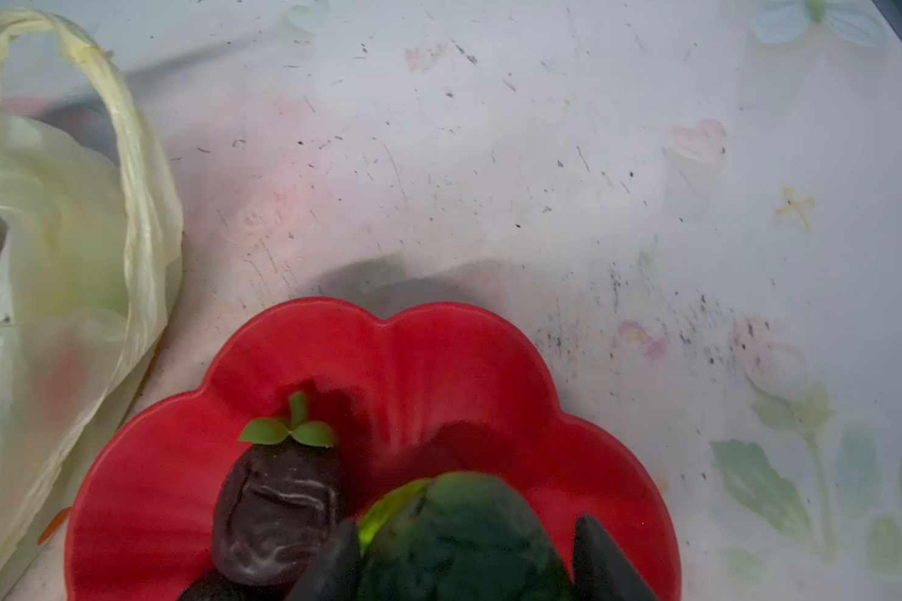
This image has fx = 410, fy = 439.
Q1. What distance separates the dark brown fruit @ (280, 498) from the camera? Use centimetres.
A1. Seen from the camera, the dark brown fruit @ (280, 498) lies at a depth of 17.1 centimetres.

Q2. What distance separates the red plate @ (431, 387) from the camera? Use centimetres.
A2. Seen from the camera, the red plate @ (431, 387) lies at a depth of 21.1 centimetres.

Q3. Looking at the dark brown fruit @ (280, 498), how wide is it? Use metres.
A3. To fit around the dark brown fruit @ (280, 498), the fingers should spread 0.053 metres.

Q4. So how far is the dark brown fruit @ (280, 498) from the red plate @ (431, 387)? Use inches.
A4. Measured point to point, the dark brown fruit @ (280, 498) and the red plate @ (431, 387) are 3.2 inches apart.

